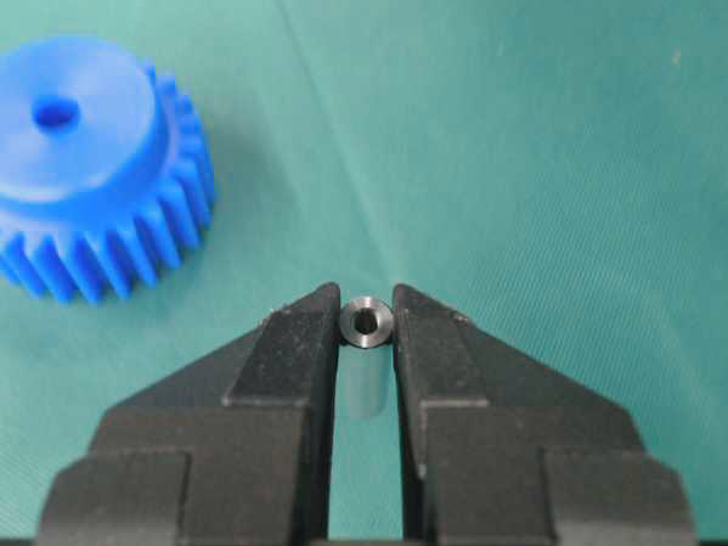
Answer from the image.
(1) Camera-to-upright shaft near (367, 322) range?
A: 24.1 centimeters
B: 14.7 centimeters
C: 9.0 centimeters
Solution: B: 14.7 centimeters
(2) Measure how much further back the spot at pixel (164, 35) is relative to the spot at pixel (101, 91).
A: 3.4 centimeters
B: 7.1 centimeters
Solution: B: 7.1 centimeters
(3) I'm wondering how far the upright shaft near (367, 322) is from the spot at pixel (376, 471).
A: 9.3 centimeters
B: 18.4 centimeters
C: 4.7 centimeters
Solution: A: 9.3 centimeters
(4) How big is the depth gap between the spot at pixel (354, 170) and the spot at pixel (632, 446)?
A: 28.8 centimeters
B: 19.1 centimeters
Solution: B: 19.1 centimeters
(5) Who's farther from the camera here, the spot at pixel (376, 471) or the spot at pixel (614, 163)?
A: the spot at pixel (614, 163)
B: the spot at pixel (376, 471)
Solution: A: the spot at pixel (614, 163)
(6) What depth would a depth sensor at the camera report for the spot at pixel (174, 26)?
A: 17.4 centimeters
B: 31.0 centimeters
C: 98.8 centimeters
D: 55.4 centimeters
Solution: B: 31.0 centimeters
